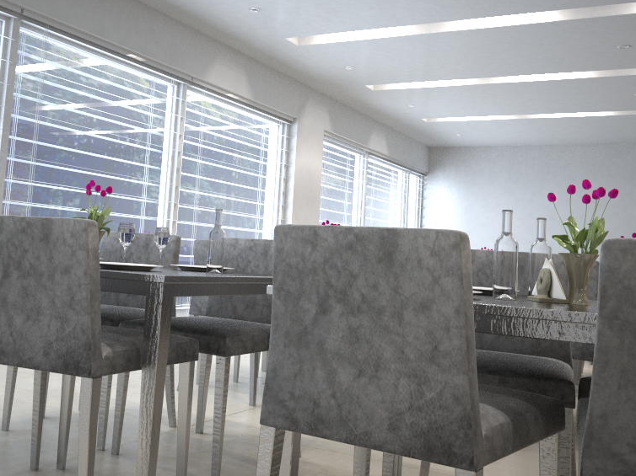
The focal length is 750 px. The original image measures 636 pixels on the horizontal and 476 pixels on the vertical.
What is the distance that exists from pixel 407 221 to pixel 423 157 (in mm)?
969

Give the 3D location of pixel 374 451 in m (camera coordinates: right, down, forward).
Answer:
(0.21, 0.79, 2.85)

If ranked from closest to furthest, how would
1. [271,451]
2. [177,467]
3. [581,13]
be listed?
1. [271,451]
2. [177,467]
3. [581,13]

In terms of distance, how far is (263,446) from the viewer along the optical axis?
56.3 inches

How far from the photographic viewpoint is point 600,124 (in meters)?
8.98

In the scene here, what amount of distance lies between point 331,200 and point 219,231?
21.3 ft

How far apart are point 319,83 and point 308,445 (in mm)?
5304

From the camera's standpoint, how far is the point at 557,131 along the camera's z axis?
31.3 feet

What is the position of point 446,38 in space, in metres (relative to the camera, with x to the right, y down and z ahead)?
(1.02, -1.58, 5.87)

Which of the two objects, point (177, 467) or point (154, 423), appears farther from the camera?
point (177, 467)

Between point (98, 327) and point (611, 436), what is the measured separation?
3.81 ft

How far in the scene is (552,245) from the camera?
10.6m

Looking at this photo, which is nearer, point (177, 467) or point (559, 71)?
point (177, 467)

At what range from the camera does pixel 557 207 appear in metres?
10.6

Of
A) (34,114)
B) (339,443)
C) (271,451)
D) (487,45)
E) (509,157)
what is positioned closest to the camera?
(271,451)

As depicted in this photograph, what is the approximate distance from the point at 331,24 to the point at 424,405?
188 inches

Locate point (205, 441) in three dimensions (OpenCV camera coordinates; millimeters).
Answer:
(-420, 753, 2816)

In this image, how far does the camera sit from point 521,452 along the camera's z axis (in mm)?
3019

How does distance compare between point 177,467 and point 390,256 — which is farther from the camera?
point 177,467

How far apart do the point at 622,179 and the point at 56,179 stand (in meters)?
7.89

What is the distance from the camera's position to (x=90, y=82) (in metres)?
5.12

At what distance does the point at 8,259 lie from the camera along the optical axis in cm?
187

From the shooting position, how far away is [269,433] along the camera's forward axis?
4.68ft
